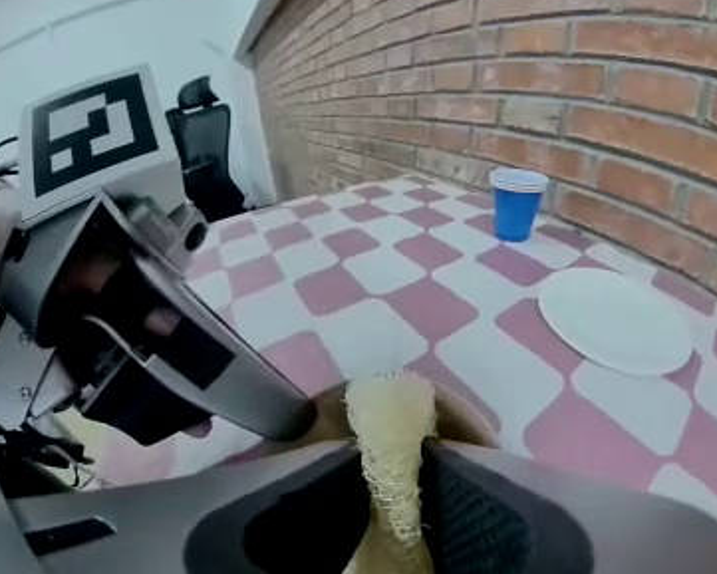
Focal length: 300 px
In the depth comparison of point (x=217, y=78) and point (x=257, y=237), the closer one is point (x=257, y=237).
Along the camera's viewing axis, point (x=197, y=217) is 6 in out.
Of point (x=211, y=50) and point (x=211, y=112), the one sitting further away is point (x=211, y=50).
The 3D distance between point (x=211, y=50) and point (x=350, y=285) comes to 114 in.
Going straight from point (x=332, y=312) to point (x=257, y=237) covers 10 in.
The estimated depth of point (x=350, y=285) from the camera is 13 in.
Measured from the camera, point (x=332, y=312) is 12 in away.
